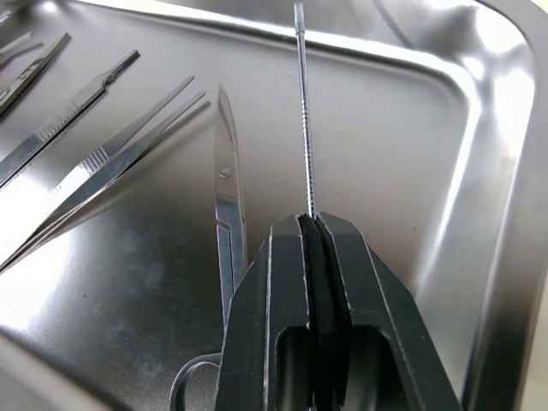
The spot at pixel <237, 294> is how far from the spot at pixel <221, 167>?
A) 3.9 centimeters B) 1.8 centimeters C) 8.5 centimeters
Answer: C) 8.5 centimeters
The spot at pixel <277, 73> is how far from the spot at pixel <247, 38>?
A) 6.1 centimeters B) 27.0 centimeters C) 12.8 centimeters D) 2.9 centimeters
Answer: D) 2.9 centimeters
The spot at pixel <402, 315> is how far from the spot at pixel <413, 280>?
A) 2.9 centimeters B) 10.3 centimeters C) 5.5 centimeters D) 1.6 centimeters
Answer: C) 5.5 centimeters
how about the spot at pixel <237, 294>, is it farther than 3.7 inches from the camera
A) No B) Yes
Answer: A) No
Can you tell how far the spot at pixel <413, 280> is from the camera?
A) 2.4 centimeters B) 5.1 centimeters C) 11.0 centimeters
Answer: C) 11.0 centimeters
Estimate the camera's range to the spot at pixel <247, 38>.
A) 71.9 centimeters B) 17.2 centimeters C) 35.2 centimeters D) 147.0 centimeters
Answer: B) 17.2 centimeters
